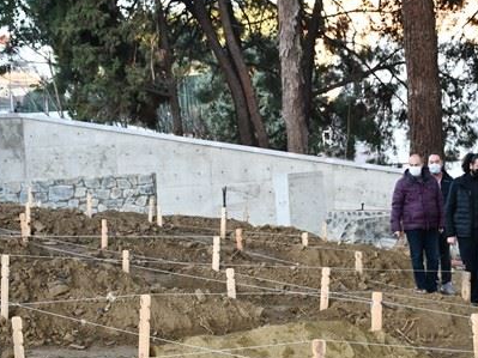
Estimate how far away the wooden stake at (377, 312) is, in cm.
793.8
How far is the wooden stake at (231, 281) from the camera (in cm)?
960.5
